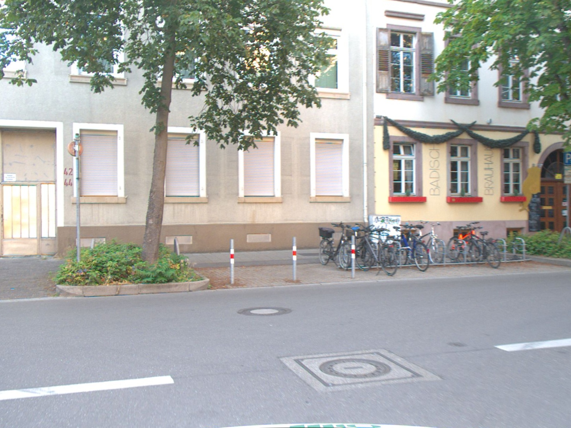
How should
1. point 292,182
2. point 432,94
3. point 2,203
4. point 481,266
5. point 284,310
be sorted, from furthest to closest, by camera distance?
point 432,94
point 292,182
point 2,203
point 481,266
point 284,310

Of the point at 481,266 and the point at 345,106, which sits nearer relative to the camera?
the point at 481,266

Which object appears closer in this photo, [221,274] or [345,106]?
[221,274]

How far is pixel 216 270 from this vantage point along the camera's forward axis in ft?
49.5

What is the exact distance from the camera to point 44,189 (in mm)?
17684

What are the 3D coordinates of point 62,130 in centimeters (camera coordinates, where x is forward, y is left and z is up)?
(1723, 659, 235)

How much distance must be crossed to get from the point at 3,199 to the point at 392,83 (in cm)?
1341

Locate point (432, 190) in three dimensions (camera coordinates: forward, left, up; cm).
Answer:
(2123, -546, 82)

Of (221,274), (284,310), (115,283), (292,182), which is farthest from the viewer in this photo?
(292,182)

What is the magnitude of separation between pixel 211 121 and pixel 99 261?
5002 mm

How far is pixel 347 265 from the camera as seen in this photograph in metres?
15.3

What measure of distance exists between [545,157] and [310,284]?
59.6ft

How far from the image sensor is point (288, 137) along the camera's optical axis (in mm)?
19461

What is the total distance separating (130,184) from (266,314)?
10.6 m

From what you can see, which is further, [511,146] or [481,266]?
[511,146]

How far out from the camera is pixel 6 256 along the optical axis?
17.3m

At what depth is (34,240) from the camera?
17.6 meters

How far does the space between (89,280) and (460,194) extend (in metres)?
14.5

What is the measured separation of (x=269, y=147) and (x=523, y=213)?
1067cm

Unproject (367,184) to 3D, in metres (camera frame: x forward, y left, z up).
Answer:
(20.32, -2.91, 1.00)

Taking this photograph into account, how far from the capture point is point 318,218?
1984 cm

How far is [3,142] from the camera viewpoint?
17.3 meters

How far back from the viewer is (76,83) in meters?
17.4
